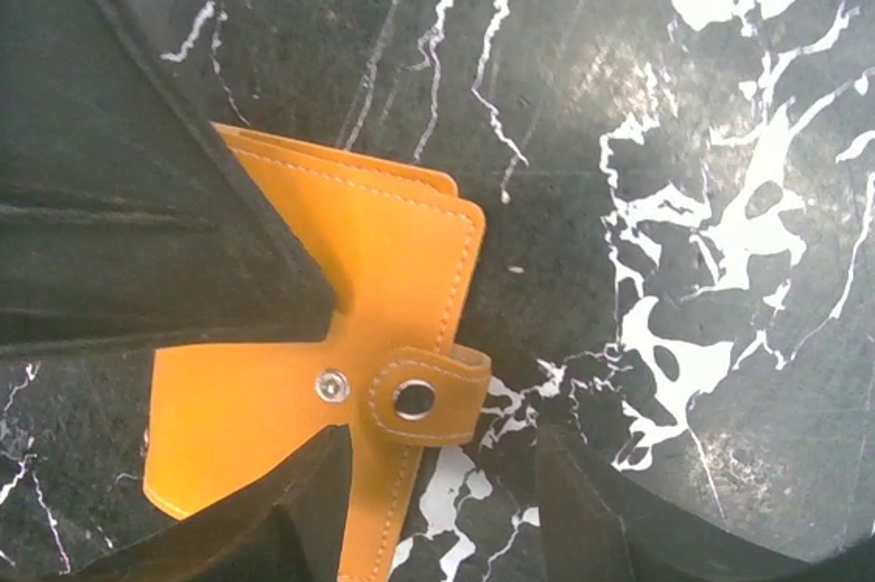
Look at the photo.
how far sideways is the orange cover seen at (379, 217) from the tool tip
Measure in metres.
Left by 0.014 metres

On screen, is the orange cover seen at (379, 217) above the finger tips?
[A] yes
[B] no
[A]

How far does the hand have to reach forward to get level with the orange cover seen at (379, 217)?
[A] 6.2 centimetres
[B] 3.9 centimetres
[B]

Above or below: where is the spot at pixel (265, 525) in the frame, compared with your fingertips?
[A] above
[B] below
[B]

